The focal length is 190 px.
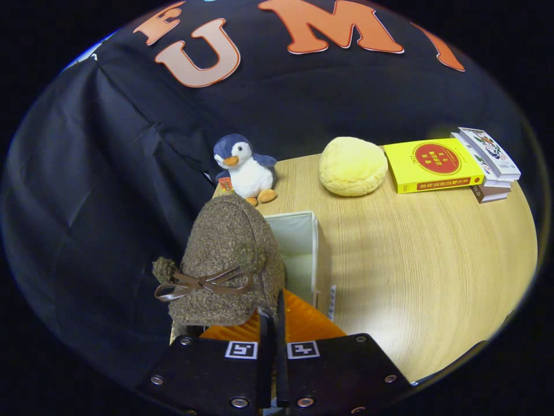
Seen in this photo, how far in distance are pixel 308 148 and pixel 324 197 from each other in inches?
11.09

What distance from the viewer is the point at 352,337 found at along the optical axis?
0.207 feet

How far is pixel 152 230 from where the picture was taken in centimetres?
71.9

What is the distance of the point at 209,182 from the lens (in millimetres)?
936

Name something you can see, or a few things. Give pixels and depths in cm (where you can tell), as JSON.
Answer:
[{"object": "wooden table", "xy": [418, 271], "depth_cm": 26.7}, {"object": "plush penguin", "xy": [245, 170], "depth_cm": 47.5}, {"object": "round yellow cushion", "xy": [353, 166], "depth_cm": 36.4}, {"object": "white storage box", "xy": [303, 242], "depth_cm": 31.4}, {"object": "yellow book", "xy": [432, 164], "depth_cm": 34.3}, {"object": "brown woolly shoe", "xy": [228, 260]}]

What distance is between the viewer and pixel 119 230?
558 millimetres

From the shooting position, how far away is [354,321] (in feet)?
0.846

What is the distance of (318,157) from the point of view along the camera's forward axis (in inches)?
22.75

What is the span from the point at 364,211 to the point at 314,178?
183 millimetres

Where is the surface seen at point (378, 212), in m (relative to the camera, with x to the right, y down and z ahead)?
(0.229, 0.009, 0.383)

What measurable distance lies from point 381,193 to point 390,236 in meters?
0.127

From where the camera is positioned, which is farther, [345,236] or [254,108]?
[254,108]

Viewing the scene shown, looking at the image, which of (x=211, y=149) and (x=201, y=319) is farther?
(x=211, y=149)

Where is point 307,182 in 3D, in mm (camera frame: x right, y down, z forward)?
(85, -81, 521)

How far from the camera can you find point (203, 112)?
61.2cm

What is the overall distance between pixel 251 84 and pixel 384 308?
0.743m

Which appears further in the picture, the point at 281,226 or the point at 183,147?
the point at 183,147

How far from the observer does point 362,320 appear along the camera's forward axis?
0.252 meters
